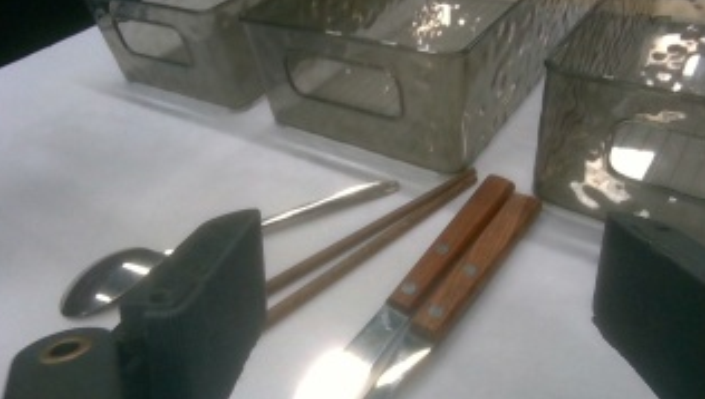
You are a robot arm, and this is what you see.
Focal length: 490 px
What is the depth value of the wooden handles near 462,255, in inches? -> About 8.8 inches from the camera.
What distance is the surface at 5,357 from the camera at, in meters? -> It's about 0.233 meters away.
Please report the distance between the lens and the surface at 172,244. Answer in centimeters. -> 27.3 centimeters, roughly.
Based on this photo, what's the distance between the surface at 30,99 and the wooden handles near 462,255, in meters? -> It's about 0.412 meters.
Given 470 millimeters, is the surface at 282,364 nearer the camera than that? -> Yes
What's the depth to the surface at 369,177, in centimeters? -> Roughly 28.9 centimeters.
